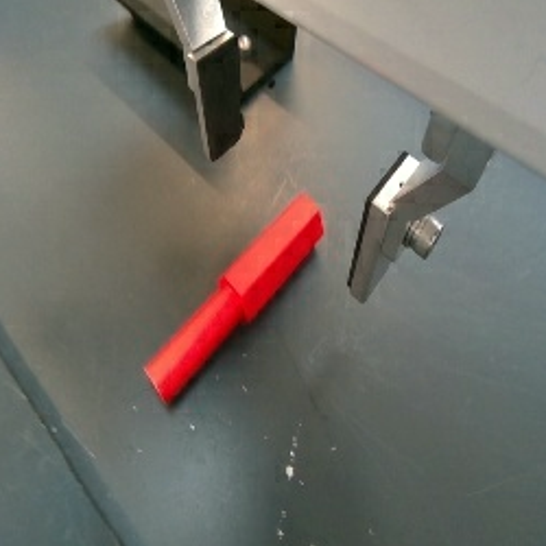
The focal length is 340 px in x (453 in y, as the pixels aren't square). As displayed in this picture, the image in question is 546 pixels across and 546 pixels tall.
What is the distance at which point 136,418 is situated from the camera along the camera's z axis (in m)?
0.146

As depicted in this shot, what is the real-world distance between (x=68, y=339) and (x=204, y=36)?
0.402ft

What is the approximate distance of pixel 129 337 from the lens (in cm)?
16.1

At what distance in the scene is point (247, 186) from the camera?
20.4cm

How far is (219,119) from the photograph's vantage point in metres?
0.173

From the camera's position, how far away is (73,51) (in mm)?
247

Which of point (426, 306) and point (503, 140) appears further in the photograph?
point (426, 306)

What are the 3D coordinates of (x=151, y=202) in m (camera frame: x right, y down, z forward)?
(-0.070, -0.031, 0.194)

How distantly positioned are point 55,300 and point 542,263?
26.3 cm

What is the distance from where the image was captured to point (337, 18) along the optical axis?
7.1 cm

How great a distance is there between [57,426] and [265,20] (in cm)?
23.5

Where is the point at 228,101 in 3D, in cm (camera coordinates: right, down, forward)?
(-2.3, -6.5, 17.1)

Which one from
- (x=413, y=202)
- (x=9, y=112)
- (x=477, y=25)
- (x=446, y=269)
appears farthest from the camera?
(x=9, y=112)

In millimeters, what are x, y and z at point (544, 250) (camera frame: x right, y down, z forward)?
(158, -10, 198)

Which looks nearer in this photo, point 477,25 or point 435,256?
point 477,25

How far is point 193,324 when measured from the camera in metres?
0.148

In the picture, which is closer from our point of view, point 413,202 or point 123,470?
point 413,202

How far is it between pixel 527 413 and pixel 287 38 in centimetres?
22.6

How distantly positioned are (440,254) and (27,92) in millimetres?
275

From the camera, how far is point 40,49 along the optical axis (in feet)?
0.807

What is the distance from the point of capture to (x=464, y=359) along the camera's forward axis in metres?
0.167

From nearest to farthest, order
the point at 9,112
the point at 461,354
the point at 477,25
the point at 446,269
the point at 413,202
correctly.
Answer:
the point at 477,25, the point at 413,202, the point at 461,354, the point at 446,269, the point at 9,112

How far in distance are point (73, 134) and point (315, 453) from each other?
7.96 inches
